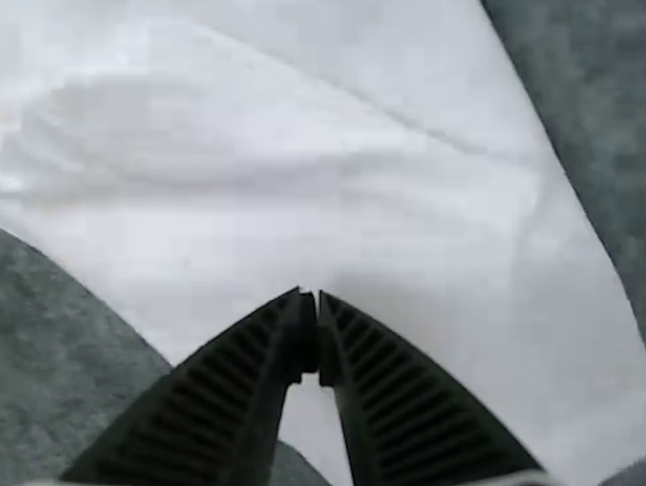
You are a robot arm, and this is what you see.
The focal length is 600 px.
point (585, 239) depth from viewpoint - 15 centimetres
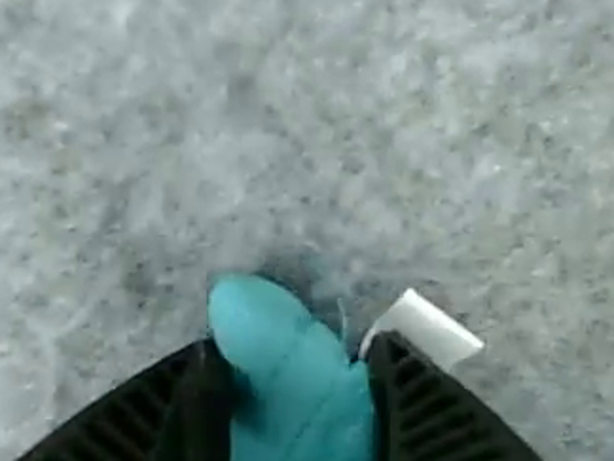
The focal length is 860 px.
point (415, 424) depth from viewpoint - 11 centimetres
